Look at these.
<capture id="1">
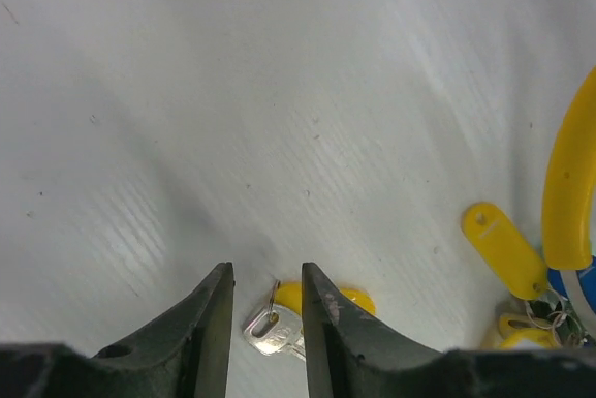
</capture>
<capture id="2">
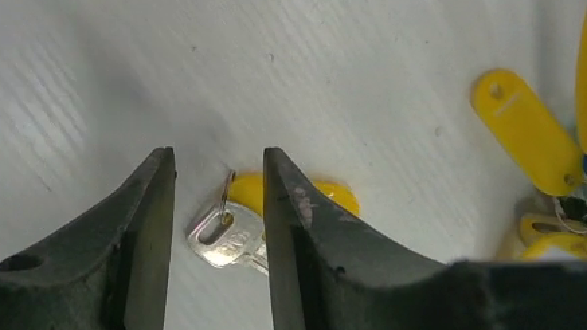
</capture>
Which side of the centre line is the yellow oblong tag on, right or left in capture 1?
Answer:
right
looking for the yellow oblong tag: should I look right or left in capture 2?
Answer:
right
